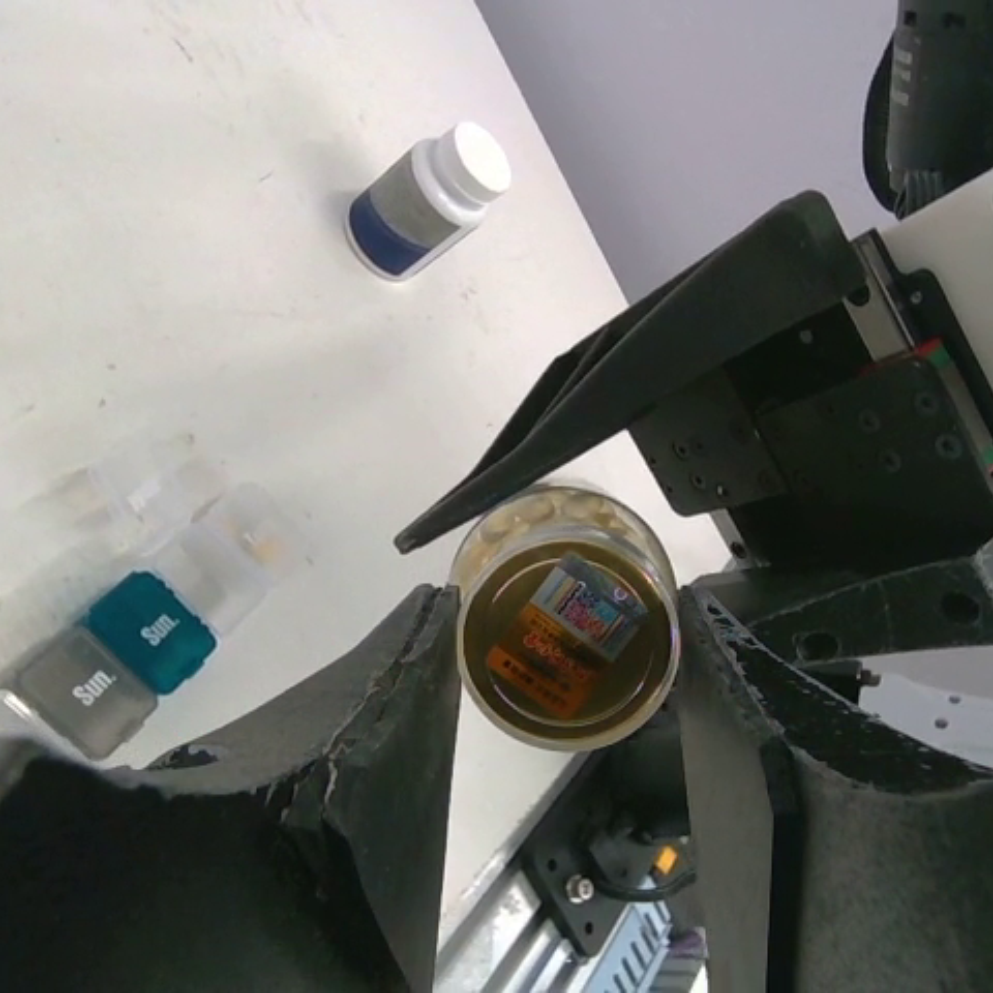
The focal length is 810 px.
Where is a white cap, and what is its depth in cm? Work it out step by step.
Location: (472, 166)
Edge pixels: (449, 130), (491, 199)
Span in the image = √((491 - 449)² + (199 - 130)²) = 81 px
True span ≈ 3.7 cm
Distance = focal length · true span / span in the image = 810 · 3.7 / 81 = 37.0 cm
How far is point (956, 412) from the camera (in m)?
0.16
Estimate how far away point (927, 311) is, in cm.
16.8
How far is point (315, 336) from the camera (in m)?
0.40
